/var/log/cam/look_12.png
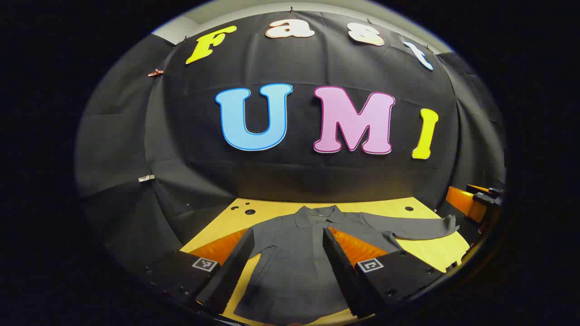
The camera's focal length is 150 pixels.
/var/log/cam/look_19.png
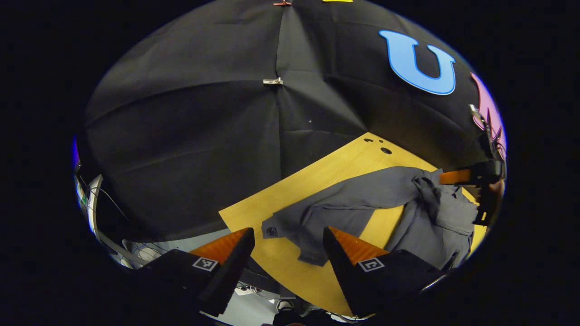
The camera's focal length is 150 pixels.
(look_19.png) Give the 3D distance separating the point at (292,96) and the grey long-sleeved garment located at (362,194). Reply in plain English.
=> The Euclidean distance from the point at (292,96) to the grey long-sleeved garment located at (362,194) measures 567 mm.
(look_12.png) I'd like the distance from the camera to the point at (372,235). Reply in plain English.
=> The camera's distance to the point at (372,235) comes out to 399 mm.
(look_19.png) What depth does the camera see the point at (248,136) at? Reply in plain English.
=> The point at (248,136) lies at roughly 607 mm from the camera.
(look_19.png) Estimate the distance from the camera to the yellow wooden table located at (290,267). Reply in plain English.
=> The yellow wooden table located at (290,267) sits 172 mm from the camera.
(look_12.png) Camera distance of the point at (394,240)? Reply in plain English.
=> As far as I can tell, the point at (394,240) is 322 mm from the camera.
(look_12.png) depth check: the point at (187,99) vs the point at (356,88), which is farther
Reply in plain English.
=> Between the point at (187,99) and the point at (356,88), the object deeper in the scene is the point at (187,99).
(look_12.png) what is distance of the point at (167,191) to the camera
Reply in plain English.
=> The picture puts the point at (167,191) at a depth of 578 mm.
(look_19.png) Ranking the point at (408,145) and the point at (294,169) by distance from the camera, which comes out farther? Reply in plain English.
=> Of the point at (408,145) and the point at (294,169), the one with the larger depth is the point at (294,169).
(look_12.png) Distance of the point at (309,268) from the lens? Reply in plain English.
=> Along the camera's viewing axis, the point at (309,268) is 297 mm out.
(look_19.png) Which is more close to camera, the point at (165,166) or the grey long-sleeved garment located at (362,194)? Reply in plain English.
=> Comparing how far the point at (165,166) and the grey long-sleeved garment located at (362,194) are from the camera, the nearer is the grey long-sleeved garment located at (362,194).
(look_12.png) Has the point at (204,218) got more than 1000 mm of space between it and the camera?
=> No.
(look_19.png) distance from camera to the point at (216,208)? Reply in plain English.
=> The camera depth at the point at (216,208) is 682 mm.
